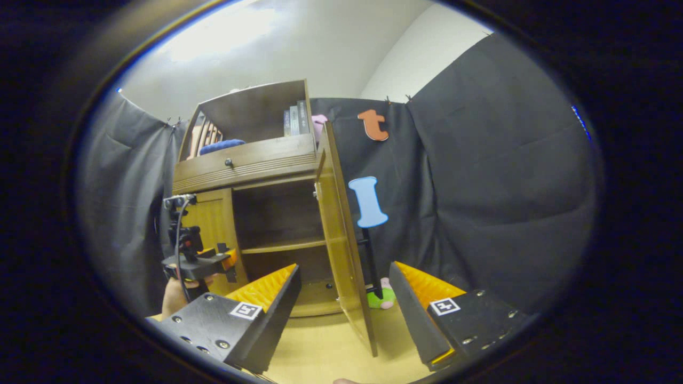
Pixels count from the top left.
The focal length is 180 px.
Operator: Measured from the camera, is the spot at pixel (346, 124) farther than the spot at pixel (355, 85)? Answer yes or no.
Robot: No.
Operator: The spot at pixel (403, 256) closer than 1500 mm to the lens? Answer yes or no.
Robot: Yes.
Operator: what's the real distance the spot at pixel (371, 149) to the spot at pixel (355, 85)
(in millimeters)
Robot: 2008 mm.
Operator: How far are the spot at pixel (358, 114) and the spot at pixel (403, 256) from each other in millimeters?
Robot: 1065 mm.
Operator: Distance of the spot at pixel (371, 149) from camera < 2500 mm? Answer yes or no.
Robot: Yes.
Operator: Find the depth of the spot at pixel (413, 78). (in millimeters)
Robot: 1127 mm.
